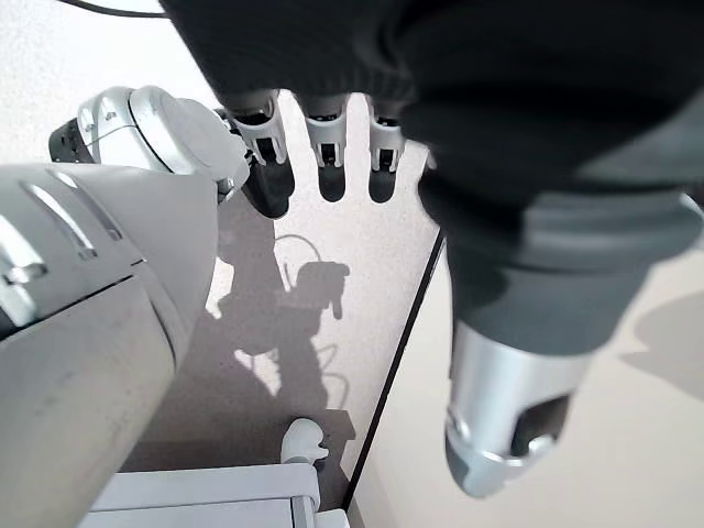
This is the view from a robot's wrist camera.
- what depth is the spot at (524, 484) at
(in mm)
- 463 millimeters
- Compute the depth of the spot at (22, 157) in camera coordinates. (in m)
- 0.546 meters
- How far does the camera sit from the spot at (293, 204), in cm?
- 67.5 centimeters
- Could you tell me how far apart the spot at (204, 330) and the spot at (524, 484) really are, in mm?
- 626 millimeters
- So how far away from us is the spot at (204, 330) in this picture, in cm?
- 71.9 centimeters
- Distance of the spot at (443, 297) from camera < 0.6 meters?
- No
